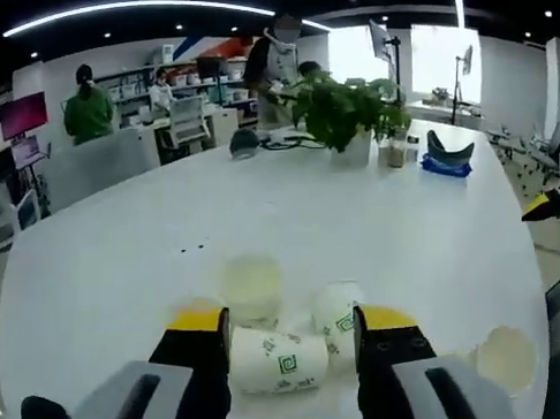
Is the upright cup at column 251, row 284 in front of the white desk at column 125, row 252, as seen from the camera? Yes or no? Yes.
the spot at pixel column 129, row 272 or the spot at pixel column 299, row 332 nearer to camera The spot at pixel column 299, row 332.
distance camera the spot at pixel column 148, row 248 Around 42.8 centimeters.
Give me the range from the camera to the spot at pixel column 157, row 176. Around 79.9 centimeters.
